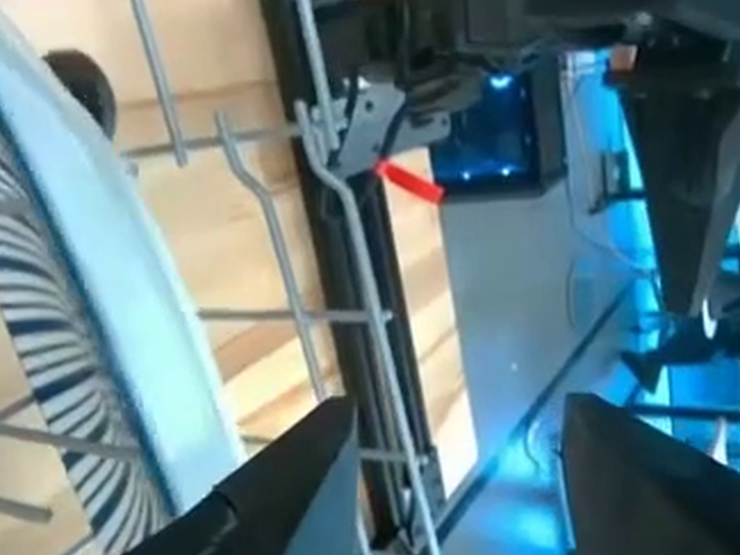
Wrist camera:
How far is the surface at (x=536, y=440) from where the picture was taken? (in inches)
126.2 inches.
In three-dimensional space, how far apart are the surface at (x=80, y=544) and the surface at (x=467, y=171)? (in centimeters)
179.3 centimeters.
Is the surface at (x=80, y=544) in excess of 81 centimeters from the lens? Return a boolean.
False
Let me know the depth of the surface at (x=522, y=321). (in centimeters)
310.4 centimeters.
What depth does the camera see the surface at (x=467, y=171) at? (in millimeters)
2049 millimeters.
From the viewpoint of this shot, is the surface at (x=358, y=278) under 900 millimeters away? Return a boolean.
True
